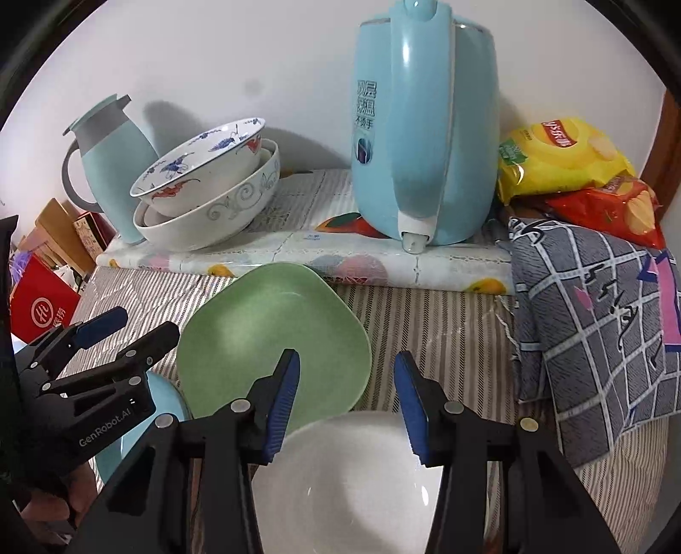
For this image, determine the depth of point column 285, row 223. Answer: 289 mm
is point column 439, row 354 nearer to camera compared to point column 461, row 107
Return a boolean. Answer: false
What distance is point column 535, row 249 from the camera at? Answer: 148 mm
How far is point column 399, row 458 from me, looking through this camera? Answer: 125 mm
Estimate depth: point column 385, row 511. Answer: 120 mm
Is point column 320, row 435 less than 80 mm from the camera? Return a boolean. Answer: false
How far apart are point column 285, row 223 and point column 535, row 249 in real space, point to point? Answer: 252 mm
